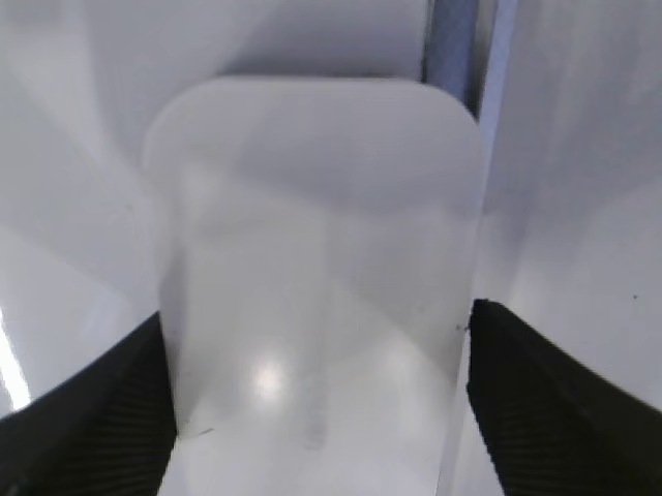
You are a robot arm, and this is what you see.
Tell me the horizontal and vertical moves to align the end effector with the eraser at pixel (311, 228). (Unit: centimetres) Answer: left 0.3cm, up 3.4cm
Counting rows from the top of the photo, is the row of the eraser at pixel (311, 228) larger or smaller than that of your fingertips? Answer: smaller
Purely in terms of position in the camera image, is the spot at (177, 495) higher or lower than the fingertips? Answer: lower
